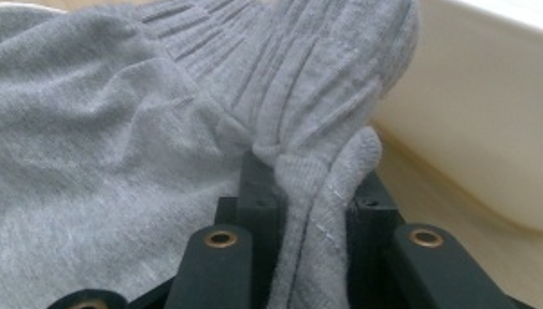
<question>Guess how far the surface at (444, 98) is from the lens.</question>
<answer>About 6.5 in.</answer>
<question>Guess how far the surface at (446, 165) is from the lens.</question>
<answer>About 7.4 in.</answer>
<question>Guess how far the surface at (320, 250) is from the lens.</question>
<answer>About 3.2 in.</answer>
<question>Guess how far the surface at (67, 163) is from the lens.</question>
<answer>About 6.4 in.</answer>
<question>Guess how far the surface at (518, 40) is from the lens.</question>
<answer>About 4.8 in.</answer>
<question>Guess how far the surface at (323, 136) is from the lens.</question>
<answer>About 3.7 in.</answer>
